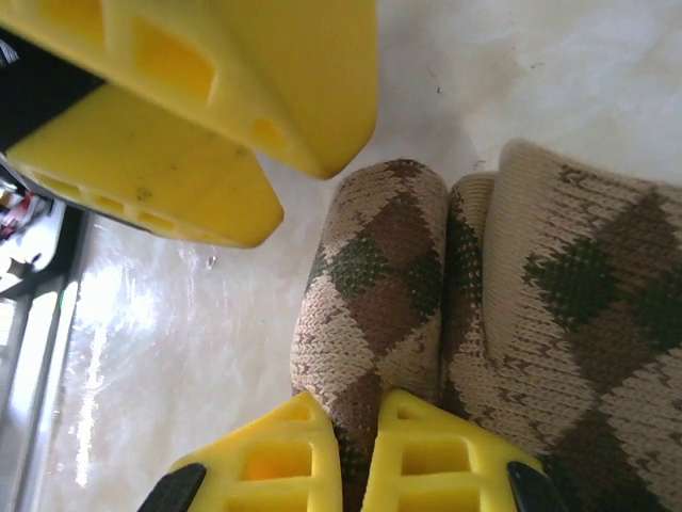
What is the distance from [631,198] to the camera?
3.11 inches

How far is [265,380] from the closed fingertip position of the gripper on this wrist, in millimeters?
47

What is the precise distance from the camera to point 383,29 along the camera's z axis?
0.566 ft

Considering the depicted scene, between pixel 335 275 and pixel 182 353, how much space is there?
0.096 meters

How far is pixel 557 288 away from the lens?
82 mm

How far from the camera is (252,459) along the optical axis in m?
0.069

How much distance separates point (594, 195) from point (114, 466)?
0.174 metres

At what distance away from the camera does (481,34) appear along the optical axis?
0.477ft

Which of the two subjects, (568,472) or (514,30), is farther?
(514,30)

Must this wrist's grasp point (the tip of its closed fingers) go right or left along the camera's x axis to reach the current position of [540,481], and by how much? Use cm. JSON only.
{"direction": "right", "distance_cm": 2.8}

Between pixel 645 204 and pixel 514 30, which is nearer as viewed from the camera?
pixel 645 204

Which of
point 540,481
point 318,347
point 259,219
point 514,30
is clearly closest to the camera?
point 540,481

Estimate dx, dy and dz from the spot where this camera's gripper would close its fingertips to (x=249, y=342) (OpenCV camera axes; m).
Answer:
(-0.032, -0.007, 0.050)

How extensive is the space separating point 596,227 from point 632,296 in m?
0.014

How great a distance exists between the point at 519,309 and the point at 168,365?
0.129m

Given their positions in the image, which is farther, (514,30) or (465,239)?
(514,30)

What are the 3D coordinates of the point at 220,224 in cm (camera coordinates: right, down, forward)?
(-3.2, -0.9, 11.0)

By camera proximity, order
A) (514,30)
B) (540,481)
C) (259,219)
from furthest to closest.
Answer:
(514,30), (259,219), (540,481)

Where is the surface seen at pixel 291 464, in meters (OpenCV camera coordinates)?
(-0.009, 0.035, 0.072)

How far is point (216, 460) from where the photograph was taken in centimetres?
6.5

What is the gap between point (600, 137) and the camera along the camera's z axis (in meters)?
0.111

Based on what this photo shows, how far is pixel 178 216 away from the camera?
0.106 meters

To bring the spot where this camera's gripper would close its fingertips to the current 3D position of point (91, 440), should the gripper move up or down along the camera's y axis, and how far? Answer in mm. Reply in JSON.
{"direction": "down", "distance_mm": 35}

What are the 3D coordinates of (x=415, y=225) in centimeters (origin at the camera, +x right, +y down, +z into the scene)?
(1.5, -0.7, 8.7)

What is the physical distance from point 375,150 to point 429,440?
0.104 metres

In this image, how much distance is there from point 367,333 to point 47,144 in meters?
0.086

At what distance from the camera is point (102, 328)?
7.41 inches
